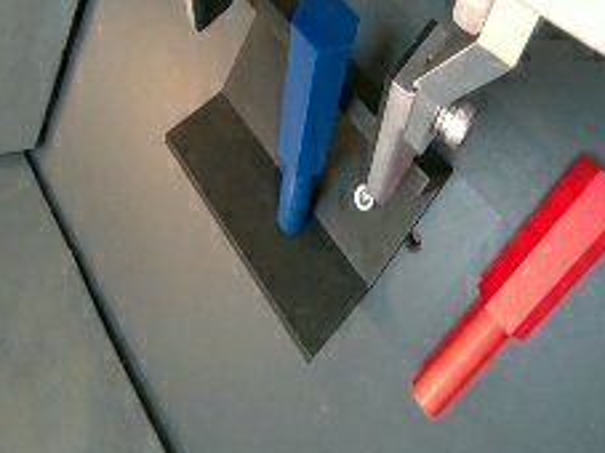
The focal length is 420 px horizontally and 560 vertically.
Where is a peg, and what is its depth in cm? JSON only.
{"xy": [313, 110], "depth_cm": 14.6}
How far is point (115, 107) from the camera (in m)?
0.316
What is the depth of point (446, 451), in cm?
19.3
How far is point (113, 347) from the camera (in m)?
0.319
